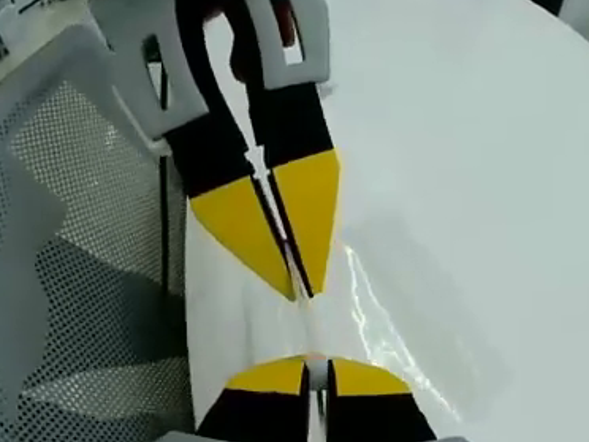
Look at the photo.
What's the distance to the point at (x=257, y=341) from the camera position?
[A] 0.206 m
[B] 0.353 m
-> [A]
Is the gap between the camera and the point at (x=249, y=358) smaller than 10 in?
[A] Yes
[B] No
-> [A]
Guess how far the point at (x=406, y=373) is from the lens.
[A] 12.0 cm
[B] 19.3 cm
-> [B]
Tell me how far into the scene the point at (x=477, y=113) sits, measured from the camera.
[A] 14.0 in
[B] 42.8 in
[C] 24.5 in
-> [A]
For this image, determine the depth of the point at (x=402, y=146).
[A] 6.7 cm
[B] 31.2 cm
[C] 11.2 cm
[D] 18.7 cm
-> [B]
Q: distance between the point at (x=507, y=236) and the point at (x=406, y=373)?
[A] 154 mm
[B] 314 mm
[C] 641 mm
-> [A]
